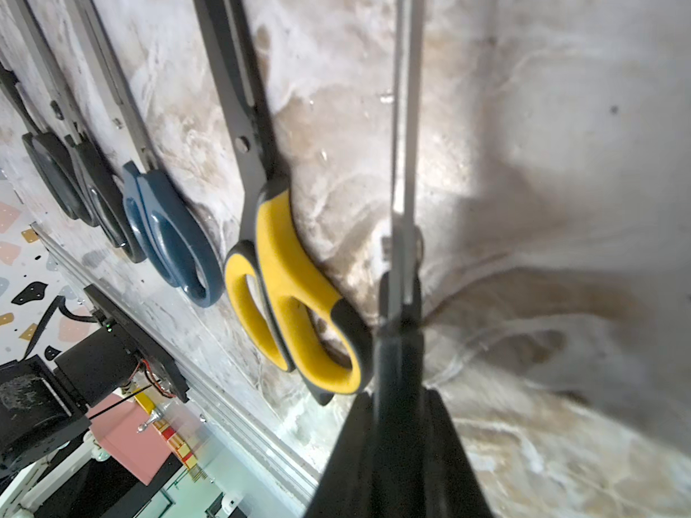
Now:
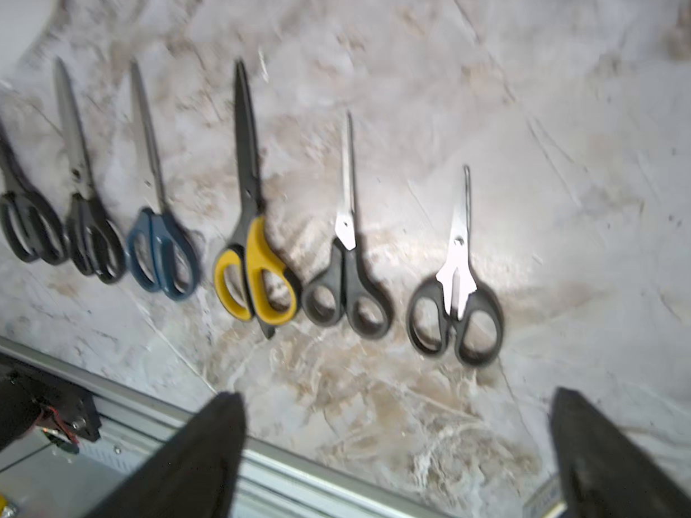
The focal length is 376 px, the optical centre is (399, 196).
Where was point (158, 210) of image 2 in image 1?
[144, 170]
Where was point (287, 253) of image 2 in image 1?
[341, 273]
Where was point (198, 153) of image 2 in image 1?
[165, 58]
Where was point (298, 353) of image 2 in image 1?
hidden
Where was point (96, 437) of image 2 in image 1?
[185, 399]
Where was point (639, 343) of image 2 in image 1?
out of view
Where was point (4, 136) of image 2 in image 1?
[3, 56]
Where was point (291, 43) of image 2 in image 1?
out of view
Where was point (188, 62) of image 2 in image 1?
out of view
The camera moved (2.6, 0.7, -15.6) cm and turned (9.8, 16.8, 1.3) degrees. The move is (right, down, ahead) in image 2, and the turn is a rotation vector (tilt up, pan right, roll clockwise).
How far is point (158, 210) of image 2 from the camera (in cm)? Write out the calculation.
Same point in image 1: (144, 170)
Lens distortion: small
Without the rotation = (144, 170) rotated by (-9.8, -16.8, -1.3) degrees = (-66, 246)
Disparity in x = -66 - 158 = -224 px
Pixels from centre = -66 - 399 = -465 px
Depth = (focal length · move right - pixels from centre · move ahead) / disparity = (376 · 2.6 - (-465) · (-15.6)) / (-224) = (977.6 - 7254) / (-224) = -6276.4 / (-224) = 28.0 cm
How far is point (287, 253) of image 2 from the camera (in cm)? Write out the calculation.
Same point in image 1: (341, 273)
Lens distortion: small
Without the rotation = (341, 273) rotated by (-9.8, -16.8, -1.3) degrees = (215, 358)
Disparity in y = 358 - 253 = 105 px
Pixels from centre = 358 - 196 = 162 px
Depth = (focal length · move down - pixels from centre · move ahead) / disparity = (376 · 0.7 - 162 · (-15.6)) / 105 = (263.2 - (-2527.2)) / 105 = 2790.4 / 105 = 26.6 cm
